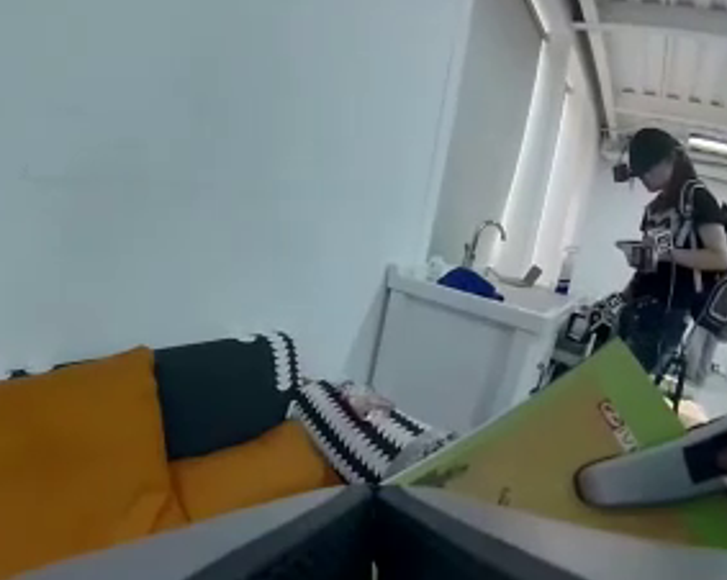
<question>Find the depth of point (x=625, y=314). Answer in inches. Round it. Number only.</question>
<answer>52</answer>
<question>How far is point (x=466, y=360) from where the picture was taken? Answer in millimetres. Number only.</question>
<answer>1062</answer>
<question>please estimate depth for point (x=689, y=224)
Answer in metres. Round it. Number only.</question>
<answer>1.10</answer>
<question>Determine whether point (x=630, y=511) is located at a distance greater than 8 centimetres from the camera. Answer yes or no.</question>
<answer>yes</answer>
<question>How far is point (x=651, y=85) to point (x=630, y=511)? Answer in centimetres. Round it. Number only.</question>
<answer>437</answer>
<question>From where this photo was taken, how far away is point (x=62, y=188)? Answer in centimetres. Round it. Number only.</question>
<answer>47</answer>
